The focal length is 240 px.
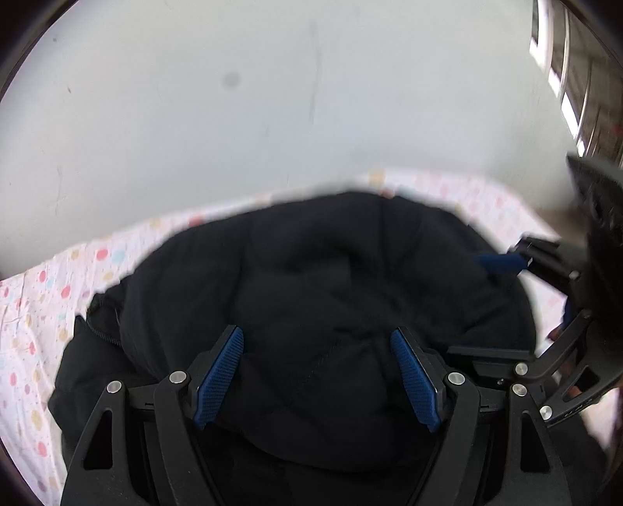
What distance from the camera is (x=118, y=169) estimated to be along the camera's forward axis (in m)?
0.292

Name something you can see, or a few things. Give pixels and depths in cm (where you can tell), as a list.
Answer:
- grey wall (273, 97): 33.3 cm
- big black jacket (312, 273)
- bed sheet (35, 311)

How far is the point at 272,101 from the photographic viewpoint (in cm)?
33.8

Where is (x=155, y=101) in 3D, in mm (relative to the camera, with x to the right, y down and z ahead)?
(-254, -259, 249)

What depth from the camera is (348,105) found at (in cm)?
39.1

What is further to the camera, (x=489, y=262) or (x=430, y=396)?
(x=489, y=262)

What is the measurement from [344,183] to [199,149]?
0.322 meters

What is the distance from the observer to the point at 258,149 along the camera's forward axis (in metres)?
0.395

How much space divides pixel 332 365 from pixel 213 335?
0.062 meters

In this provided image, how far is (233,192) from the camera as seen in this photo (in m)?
0.436

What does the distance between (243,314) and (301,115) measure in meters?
0.394

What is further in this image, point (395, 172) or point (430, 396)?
point (395, 172)

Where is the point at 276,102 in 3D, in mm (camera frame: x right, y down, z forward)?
(-67, -279, 343)

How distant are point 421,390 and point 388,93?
52.7cm

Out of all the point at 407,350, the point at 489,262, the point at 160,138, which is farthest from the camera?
the point at 160,138

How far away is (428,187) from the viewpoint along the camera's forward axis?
462mm

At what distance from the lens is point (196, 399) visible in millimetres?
60

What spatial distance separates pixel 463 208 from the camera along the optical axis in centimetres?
47.1
